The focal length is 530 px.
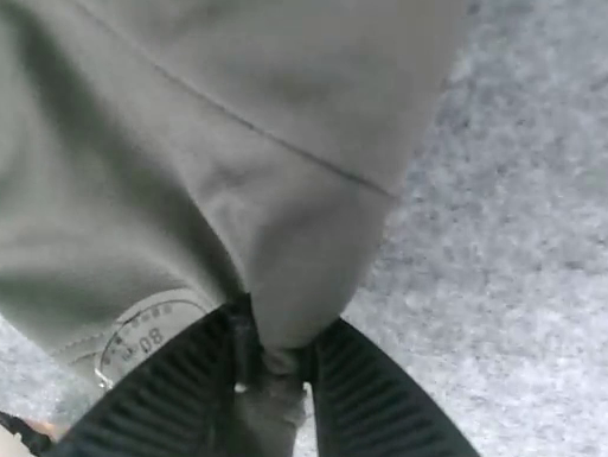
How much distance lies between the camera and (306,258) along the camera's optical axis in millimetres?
129

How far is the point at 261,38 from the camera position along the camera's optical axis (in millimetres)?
111

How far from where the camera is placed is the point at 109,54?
0.124 meters

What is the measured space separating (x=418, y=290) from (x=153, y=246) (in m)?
0.076

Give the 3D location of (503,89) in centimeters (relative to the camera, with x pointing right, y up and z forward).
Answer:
(4.4, 3.1, 11.7)

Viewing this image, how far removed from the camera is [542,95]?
0.116 meters

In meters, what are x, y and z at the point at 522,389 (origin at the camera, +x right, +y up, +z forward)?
(0.070, -0.052, 0.171)

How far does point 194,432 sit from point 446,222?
0.272ft

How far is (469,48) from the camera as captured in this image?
0.373ft

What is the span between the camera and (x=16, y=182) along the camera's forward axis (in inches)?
5.70

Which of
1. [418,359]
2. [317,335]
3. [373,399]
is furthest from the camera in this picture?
[418,359]

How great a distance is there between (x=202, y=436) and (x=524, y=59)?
0.098 meters

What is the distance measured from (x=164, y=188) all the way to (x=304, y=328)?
51 mm

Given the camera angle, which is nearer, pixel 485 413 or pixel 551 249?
pixel 551 249

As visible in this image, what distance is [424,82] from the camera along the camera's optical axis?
0.365ft

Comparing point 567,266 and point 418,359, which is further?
point 418,359

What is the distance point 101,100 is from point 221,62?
3.5cm

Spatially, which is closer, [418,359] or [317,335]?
[317,335]

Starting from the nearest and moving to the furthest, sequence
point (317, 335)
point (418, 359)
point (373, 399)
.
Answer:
point (373, 399) < point (317, 335) < point (418, 359)

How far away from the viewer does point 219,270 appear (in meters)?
0.145

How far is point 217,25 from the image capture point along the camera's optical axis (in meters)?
0.113

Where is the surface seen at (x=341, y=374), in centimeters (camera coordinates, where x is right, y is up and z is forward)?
(0.7, -2.9, 10.5)

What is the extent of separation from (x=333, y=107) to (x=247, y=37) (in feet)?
0.076
